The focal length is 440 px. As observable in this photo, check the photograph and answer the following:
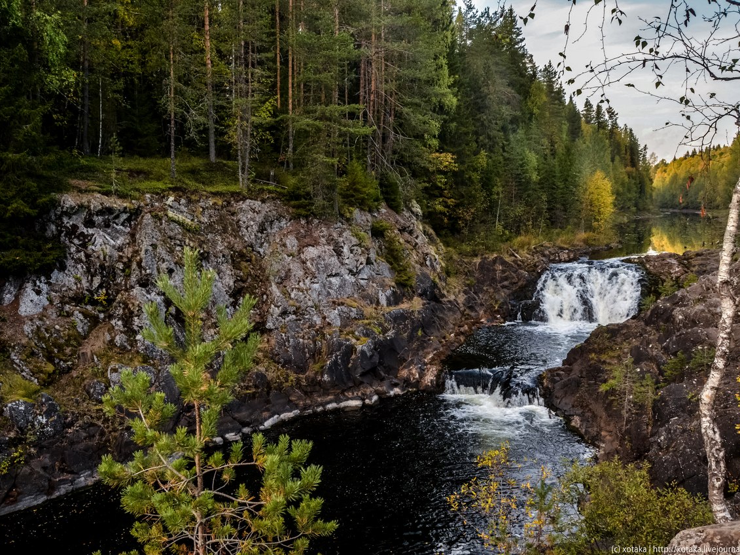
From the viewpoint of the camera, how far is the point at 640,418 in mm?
15455

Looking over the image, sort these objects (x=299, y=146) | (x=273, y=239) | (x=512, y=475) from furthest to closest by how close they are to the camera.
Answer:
(x=299, y=146) → (x=273, y=239) → (x=512, y=475)

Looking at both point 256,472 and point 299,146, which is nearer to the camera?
point 256,472

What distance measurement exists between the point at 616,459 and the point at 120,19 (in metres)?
35.0

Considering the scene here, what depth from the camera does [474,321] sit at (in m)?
31.8

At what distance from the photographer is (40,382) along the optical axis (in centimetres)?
1571

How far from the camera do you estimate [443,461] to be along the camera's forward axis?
16311 millimetres

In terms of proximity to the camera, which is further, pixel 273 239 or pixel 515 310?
pixel 515 310

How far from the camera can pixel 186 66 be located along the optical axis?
2497 cm

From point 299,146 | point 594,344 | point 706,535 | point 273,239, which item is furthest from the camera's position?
point 299,146

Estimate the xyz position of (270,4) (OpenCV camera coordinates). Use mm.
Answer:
(-6454, -17633, 28141)

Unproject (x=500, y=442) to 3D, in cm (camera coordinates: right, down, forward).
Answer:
(511, 648, 1748)

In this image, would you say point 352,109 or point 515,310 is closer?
point 352,109

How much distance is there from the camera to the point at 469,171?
130 ft

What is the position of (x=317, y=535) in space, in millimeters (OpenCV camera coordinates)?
(-870, 4196, 7129)

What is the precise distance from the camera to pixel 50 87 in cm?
1953

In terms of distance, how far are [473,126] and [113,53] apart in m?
30.4

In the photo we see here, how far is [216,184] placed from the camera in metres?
25.5

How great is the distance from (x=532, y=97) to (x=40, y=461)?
66177 millimetres

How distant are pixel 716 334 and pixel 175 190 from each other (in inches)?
966

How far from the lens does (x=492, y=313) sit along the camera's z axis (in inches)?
1327

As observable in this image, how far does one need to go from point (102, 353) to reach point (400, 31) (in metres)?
30.3

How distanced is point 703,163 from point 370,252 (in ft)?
71.2
